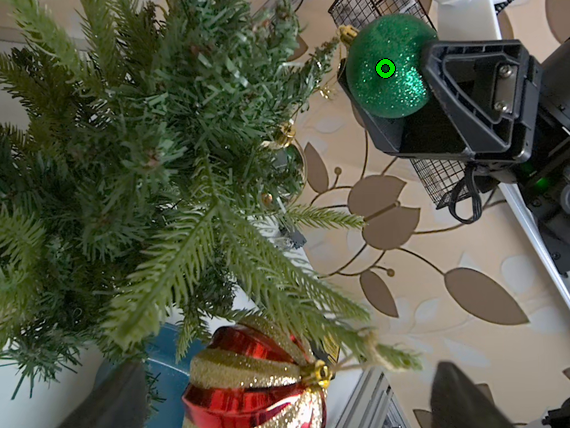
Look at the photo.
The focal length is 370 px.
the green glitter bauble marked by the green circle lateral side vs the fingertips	Right.
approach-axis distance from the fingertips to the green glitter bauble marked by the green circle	0.166 m.
